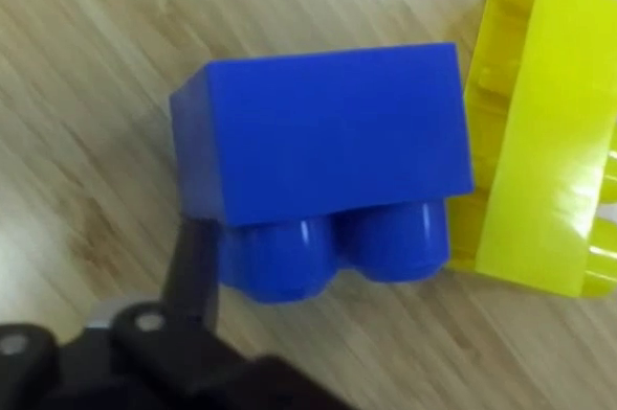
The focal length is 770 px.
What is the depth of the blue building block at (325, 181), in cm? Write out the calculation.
Physical size ≈ 5.3 cm
Endpoints: (310, 55), (336, 270)
Size in the image = √((336 - 310)² + (270 - 55)²) = 217 px
Depth = focal length · physical size / size in the image = 770 · 5.3 / 217 = 18.8 cm
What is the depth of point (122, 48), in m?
0.225
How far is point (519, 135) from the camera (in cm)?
23.0
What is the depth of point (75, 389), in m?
0.109
